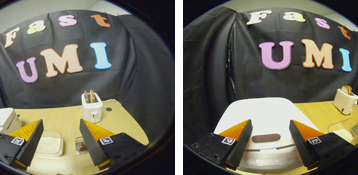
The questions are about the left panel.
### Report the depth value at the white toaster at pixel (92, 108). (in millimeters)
About 444 mm.

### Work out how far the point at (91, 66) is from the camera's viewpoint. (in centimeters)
I'd estimate 71.1 cm.

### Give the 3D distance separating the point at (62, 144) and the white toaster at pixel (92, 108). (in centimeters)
The distance is about 28.3 cm.

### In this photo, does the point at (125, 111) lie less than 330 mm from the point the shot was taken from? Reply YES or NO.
NO

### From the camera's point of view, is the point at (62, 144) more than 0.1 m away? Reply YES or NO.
YES

